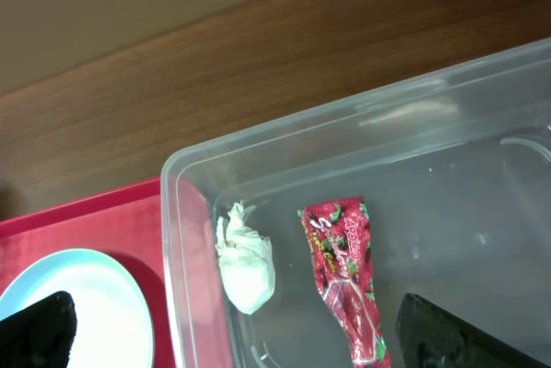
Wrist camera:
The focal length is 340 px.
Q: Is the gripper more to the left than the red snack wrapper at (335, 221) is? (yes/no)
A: yes
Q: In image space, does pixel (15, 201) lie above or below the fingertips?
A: above
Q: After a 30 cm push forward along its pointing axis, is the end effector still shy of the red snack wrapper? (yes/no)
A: no
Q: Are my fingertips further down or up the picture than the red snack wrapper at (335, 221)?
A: down
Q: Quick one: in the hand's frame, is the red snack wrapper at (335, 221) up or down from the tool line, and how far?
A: 7.3 cm down
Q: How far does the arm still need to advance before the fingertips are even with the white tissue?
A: roughly 15.7 cm
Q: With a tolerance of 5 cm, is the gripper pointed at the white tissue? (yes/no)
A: no
